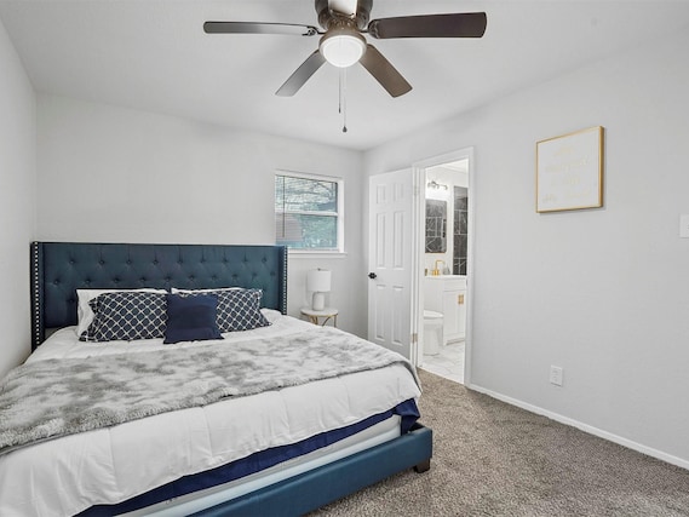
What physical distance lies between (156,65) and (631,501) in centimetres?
371

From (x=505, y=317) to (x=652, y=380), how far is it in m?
1.00

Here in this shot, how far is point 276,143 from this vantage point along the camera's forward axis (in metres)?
4.03

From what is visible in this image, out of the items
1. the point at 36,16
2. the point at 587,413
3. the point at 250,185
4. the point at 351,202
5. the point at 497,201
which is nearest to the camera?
the point at 36,16

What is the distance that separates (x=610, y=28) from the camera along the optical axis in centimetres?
219

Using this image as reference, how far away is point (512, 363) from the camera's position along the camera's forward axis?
122 inches

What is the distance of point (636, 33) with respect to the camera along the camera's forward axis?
2242 mm

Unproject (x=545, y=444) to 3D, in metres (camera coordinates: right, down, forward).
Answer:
(1.27, 1.18, 2.42)

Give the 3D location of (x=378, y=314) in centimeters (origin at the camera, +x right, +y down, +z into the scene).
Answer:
(39, 64, 434)

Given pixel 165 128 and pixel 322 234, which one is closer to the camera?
pixel 165 128

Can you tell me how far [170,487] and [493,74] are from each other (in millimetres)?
3044

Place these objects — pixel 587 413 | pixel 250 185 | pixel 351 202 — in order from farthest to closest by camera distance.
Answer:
pixel 351 202, pixel 250 185, pixel 587 413

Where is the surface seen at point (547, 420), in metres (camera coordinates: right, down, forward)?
(1.47, 1.17, 2.77)

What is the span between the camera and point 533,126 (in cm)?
293

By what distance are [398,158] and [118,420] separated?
11.8 feet

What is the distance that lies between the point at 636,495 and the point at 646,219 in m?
1.53

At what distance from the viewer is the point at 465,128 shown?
3.44m

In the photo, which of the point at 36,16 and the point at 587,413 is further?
the point at 587,413

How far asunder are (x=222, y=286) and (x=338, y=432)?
2219 millimetres

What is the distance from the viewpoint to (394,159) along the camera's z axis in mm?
4228

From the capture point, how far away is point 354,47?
5.64ft

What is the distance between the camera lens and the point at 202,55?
7.72 ft

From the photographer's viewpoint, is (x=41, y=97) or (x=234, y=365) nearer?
(x=234, y=365)
